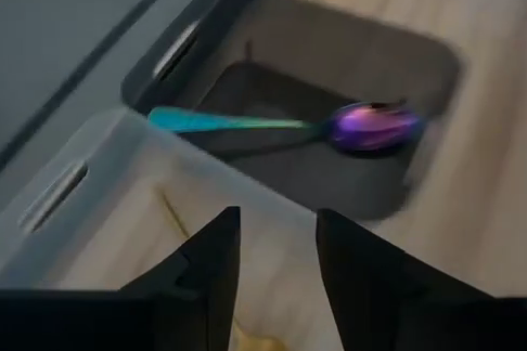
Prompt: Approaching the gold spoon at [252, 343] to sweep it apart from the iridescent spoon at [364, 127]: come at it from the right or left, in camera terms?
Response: right

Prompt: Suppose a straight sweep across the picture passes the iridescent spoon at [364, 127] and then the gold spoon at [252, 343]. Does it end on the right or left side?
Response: left

